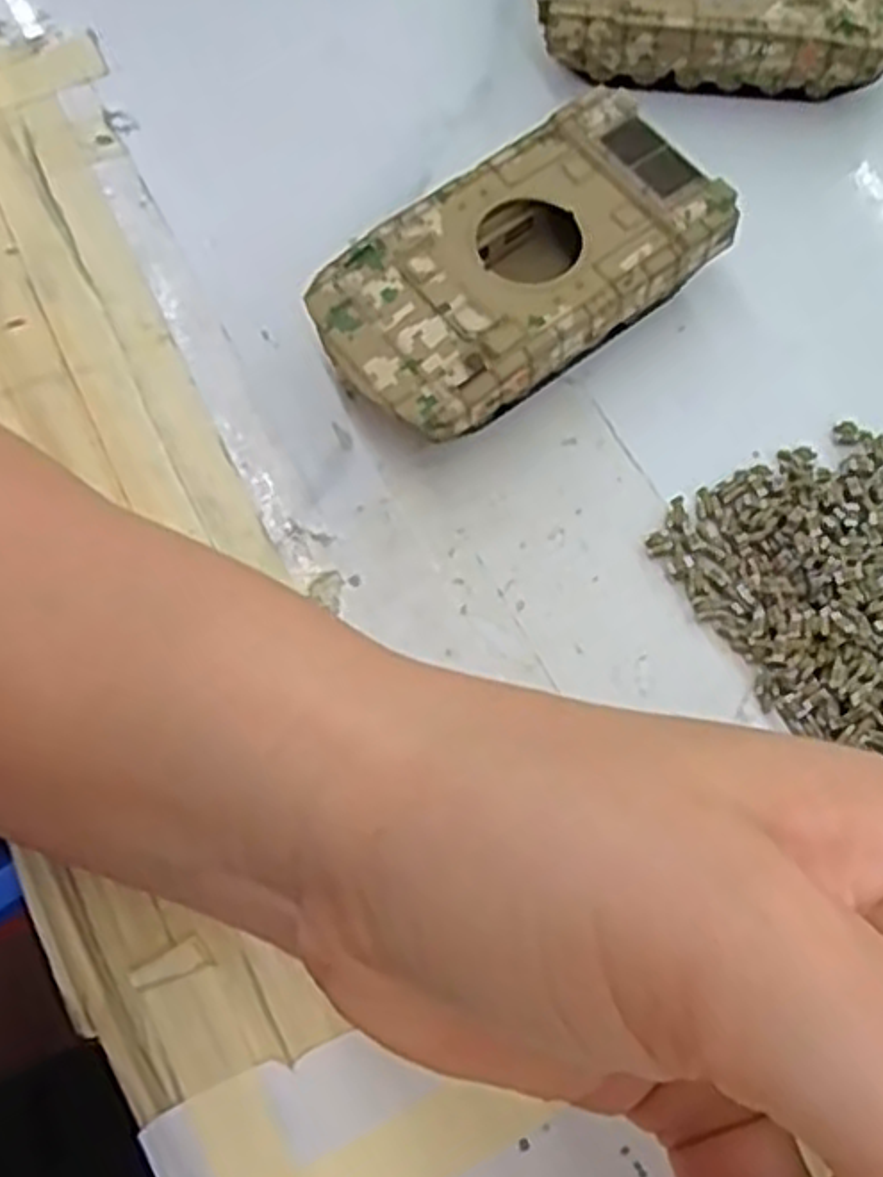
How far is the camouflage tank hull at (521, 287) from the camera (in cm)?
26.1
